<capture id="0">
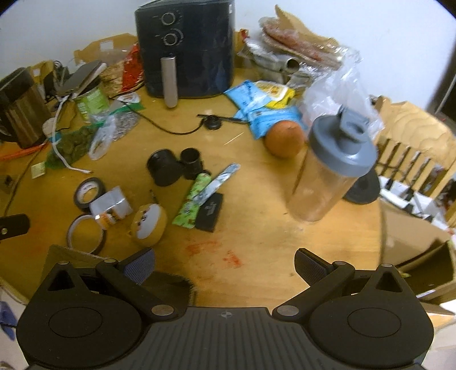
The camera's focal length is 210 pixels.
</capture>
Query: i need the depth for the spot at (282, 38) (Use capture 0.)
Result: 0.371 meters
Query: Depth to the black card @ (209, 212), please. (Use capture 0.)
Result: 0.346 meters
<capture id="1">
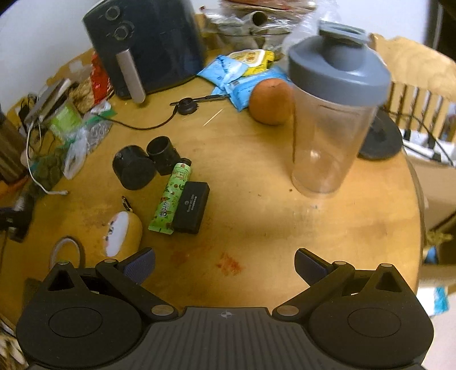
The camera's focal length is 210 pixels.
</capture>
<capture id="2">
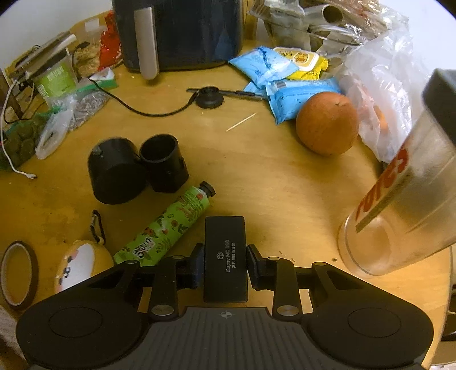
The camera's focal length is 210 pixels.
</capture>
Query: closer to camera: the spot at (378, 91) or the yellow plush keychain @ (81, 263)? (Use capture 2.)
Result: the yellow plush keychain @ (81, 263)
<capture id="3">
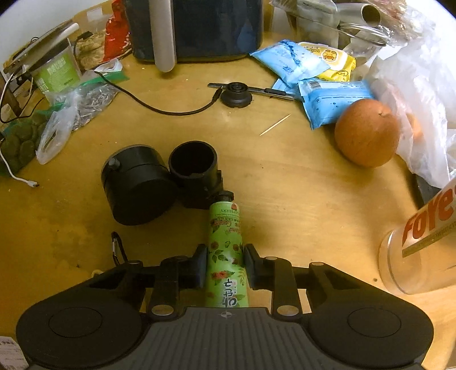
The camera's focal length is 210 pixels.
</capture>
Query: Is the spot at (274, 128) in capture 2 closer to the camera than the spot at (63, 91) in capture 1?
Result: yes
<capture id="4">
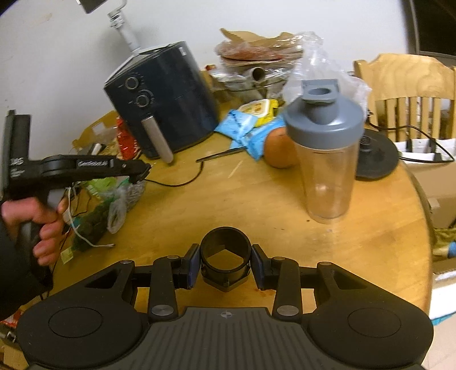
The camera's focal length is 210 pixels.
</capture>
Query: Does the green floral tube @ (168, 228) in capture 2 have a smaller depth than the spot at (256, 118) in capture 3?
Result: yes
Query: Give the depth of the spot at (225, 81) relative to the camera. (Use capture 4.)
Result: 0.493 meters
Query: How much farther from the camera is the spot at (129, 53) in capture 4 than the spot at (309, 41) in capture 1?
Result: 0.536 meters
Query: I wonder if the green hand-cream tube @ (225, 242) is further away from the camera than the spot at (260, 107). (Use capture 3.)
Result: no
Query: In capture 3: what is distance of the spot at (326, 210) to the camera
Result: 0.189 meters
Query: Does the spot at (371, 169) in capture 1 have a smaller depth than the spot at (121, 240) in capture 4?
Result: yes
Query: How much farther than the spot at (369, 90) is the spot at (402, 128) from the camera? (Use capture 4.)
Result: 0.109 meters
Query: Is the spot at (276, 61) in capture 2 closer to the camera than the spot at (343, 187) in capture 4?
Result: no
